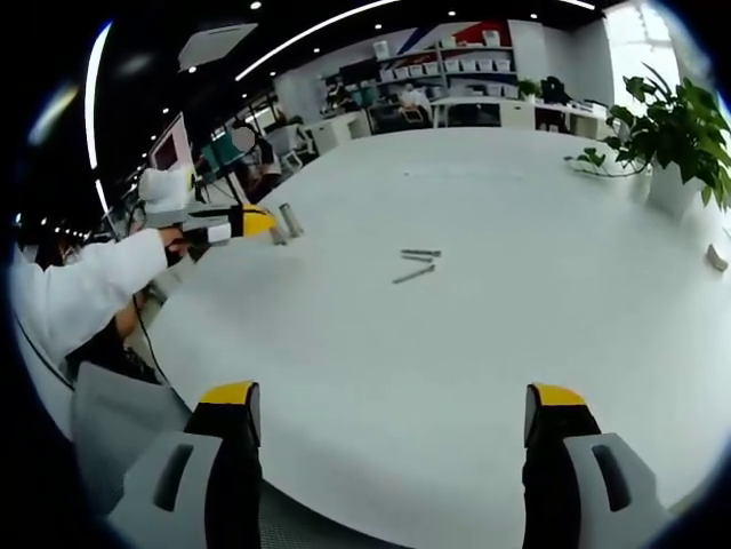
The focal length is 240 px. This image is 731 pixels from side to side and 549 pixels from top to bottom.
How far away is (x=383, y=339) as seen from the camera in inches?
9.05

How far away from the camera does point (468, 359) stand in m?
0.19

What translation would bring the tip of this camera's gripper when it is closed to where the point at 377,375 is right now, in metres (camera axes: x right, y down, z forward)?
(-0.007, 0.023, 0.077)

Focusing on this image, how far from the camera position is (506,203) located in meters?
0.35

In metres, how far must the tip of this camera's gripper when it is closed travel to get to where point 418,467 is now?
0.08

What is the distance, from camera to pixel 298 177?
2.471 ft

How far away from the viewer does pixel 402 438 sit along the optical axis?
0.516ft

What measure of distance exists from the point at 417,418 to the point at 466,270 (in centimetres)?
17.0

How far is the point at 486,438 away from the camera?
140 mm

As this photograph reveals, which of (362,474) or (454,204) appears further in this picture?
(454,204)

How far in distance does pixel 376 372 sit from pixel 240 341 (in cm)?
18.9

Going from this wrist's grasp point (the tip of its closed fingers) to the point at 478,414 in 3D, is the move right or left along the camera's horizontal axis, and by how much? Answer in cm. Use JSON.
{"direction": "right", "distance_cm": 7.1}

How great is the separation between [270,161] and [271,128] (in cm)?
362.6

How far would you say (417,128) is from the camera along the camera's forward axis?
3.62 metres

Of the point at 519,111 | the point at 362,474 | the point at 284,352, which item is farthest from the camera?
the point at 519,111

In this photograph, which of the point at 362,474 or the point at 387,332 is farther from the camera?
the point at 387,332

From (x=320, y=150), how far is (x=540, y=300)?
357.2cm

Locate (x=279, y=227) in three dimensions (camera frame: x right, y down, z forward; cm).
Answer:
(-19.0, -9.9, 42.1)

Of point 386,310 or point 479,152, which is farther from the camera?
point 479,152

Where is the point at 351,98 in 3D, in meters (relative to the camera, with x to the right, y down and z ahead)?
(-0.482, -2.975, 3.172)

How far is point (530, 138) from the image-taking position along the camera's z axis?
62.1 centimetres

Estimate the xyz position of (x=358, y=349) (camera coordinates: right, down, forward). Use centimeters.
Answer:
(-2.2, 6.7, 22.8)

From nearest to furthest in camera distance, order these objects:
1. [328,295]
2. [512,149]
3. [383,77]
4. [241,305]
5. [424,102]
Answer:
[328,295], [241,305], [512,149], [424,102], [383,77]

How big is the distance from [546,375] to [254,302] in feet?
1.20

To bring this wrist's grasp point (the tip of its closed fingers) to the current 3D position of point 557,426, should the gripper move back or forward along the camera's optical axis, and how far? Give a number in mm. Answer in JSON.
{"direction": "back", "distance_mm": 80}

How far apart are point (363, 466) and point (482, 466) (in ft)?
0.29

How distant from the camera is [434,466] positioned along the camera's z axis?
13.6cm
